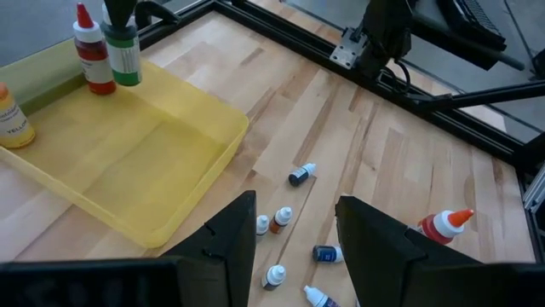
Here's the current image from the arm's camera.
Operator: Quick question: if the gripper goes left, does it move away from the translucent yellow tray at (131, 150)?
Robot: no
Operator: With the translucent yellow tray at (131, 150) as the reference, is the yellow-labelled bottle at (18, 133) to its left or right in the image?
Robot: left
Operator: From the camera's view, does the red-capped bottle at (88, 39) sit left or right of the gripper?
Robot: left
